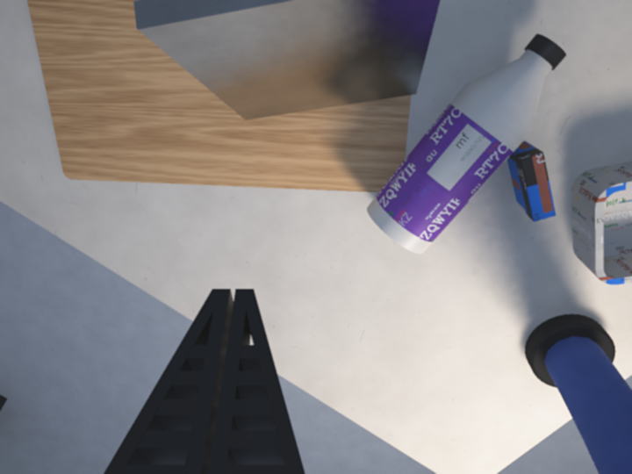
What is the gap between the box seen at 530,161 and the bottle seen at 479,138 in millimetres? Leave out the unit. 7
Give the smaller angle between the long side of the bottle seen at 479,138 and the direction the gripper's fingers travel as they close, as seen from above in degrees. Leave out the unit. 56
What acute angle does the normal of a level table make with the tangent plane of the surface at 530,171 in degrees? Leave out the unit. 90
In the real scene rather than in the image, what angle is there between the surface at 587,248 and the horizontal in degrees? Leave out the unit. 90
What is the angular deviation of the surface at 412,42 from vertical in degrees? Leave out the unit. 23
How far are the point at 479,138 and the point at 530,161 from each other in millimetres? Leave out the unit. 61
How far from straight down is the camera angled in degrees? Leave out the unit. 24
